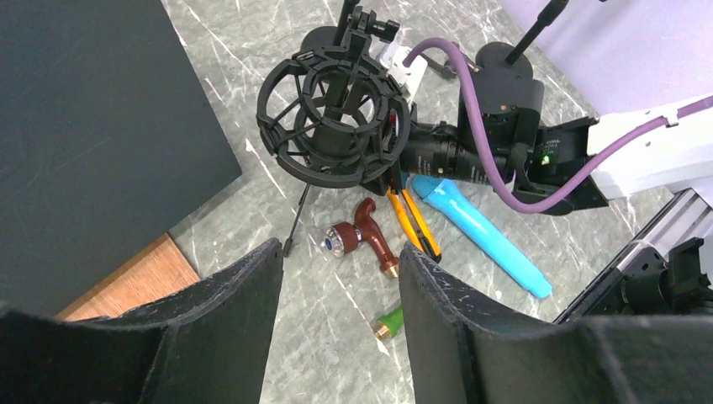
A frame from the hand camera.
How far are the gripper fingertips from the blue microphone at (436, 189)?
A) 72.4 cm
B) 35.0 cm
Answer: B) 35.0 cm
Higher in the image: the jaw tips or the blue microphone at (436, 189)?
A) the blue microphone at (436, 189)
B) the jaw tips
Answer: A) the blue microphone at (436, 189)
